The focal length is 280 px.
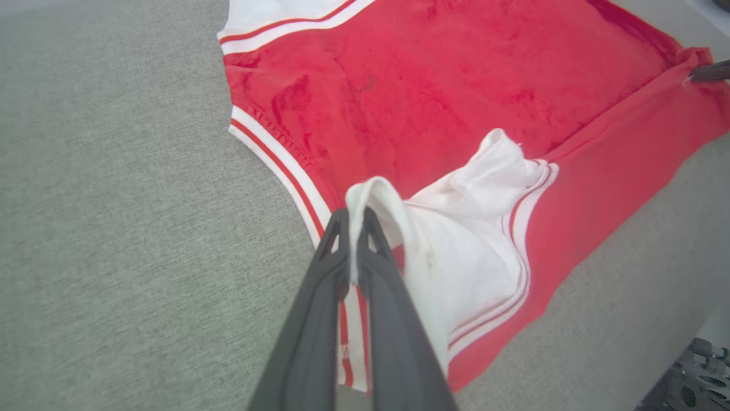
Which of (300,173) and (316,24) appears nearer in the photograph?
(300,173)

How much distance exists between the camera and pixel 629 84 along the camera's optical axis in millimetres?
239

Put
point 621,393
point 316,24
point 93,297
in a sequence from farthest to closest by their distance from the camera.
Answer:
point 316,24
point 621,393
point 93,297

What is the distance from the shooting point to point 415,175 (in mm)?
173

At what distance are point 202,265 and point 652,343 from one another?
0.911 ft

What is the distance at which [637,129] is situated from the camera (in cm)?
21.8

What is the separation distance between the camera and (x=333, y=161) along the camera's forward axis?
0.168 meters

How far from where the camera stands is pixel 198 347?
0.129 meters

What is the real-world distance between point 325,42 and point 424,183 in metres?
0.131

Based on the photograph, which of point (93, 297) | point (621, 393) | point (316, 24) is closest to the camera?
point (93, 297)

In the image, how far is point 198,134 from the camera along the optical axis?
0.568 ft

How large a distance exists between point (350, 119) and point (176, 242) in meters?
0.120

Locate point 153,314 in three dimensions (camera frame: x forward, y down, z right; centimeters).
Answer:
(13.1, 5.7, -10.2)

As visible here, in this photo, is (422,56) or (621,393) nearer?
(621,393)

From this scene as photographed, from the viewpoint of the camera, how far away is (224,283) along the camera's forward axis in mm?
141

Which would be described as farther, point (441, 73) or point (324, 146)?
point (441, 73)

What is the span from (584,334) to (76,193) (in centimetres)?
30.7

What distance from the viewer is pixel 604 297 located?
0.568 feet

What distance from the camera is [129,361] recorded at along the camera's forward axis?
4.83 inches

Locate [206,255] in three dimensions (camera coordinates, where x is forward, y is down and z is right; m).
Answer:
(0.145, 0.031, -0.082)

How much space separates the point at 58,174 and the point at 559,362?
309mm

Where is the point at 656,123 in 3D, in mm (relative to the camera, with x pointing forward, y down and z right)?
(225, -63, 247)

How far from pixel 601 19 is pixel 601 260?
26.4 centimetres
